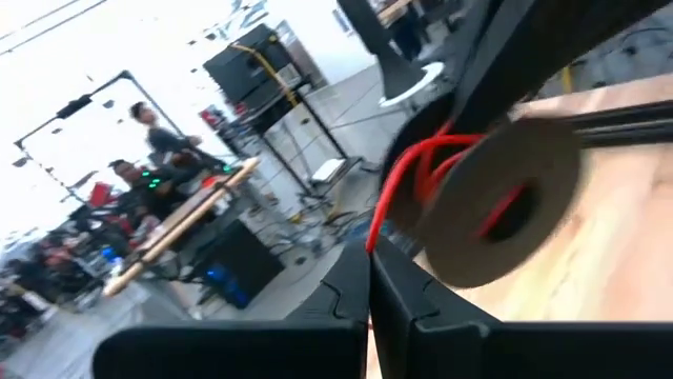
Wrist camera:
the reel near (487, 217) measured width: 6 centimetres
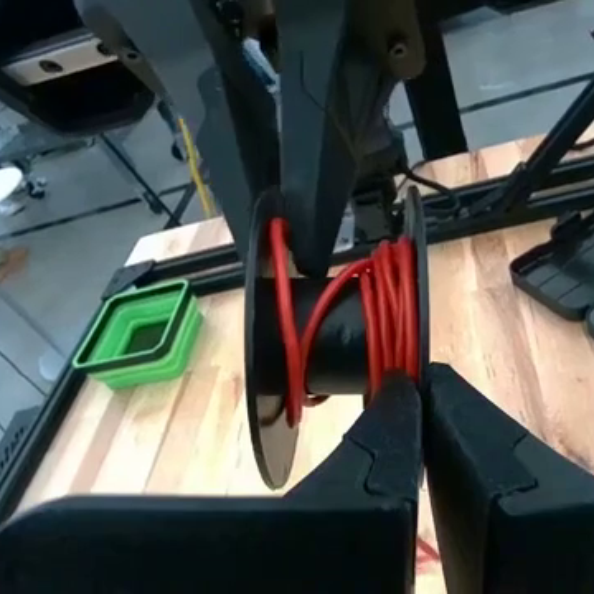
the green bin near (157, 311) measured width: 13 centimetres
